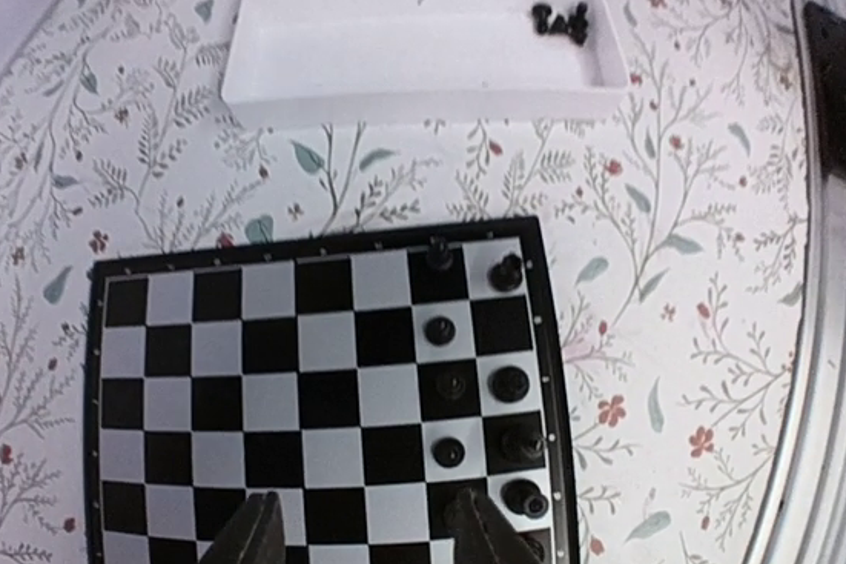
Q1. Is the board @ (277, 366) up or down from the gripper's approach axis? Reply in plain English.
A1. In the gripper's own frame, the vertical direction toward the board @ (277, 366) is down.

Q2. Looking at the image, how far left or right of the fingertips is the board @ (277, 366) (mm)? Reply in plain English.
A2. The horizontal offset in the image from the tool tip to the board @ (277, 366) is 50 millimeters to the left.

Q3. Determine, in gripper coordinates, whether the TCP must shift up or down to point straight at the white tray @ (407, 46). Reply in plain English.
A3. For pointing at the white tray @ (407, 46), the required vertical shift in the gripper frame is up.

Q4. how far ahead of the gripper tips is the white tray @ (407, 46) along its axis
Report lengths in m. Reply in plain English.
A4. Ignoring sideways offset, the white tray @ (407, 46) is ahead of the fingertips along the gripper's axis by 0.326 meters.

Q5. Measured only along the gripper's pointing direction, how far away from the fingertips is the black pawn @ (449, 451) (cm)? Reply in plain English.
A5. Counting only the direction the gripper points, the black pawn @ (449, 451) is ahead of the jaw tips by 12.1 centimeters.

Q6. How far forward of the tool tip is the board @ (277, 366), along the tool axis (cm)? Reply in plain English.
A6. In the gripper's forward direction, the gap from the tips to the board @ (277, 366) measures 16.2 centimeters.

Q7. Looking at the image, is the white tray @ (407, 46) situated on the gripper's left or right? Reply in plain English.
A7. Aligning the TCP with the white tray @ (407, 46) requires a shift to the right.

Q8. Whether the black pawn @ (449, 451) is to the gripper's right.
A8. Yes

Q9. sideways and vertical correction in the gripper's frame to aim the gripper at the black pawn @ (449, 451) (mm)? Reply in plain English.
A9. Aligning the claw with the black pawn @ (449, 451) in the gripper's own frame takes 41 millimeters to the right and 112 millimeters down.

